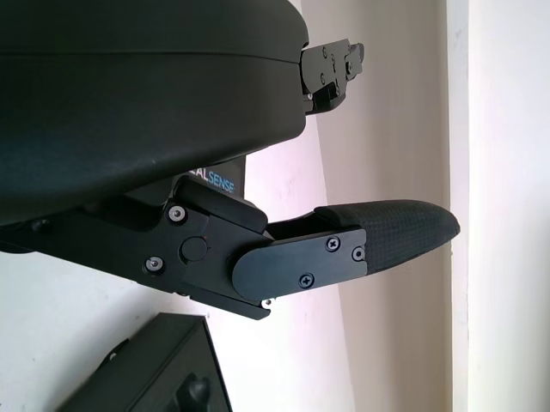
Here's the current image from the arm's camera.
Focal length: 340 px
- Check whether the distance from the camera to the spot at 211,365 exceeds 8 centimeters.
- Yes.
